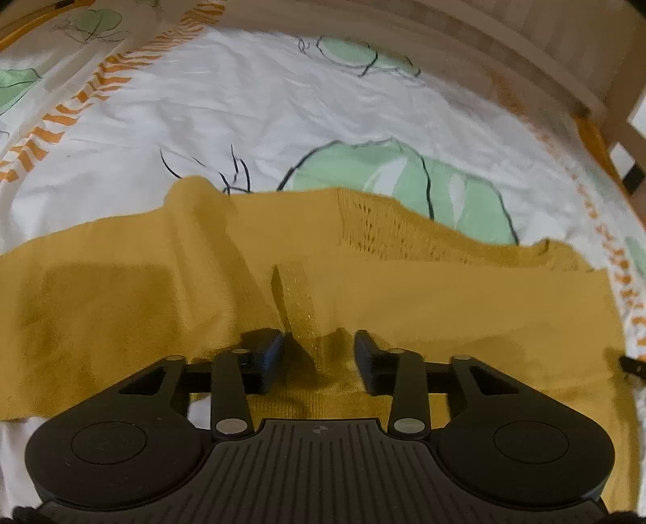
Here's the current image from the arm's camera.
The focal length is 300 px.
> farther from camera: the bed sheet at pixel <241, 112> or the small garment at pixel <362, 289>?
bed sheet
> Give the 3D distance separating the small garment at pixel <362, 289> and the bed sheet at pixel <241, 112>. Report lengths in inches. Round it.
9
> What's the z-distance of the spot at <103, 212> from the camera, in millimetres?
161
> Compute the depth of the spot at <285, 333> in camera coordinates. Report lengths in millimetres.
145
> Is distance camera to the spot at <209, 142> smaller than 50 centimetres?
yes
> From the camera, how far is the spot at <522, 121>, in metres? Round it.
0.49
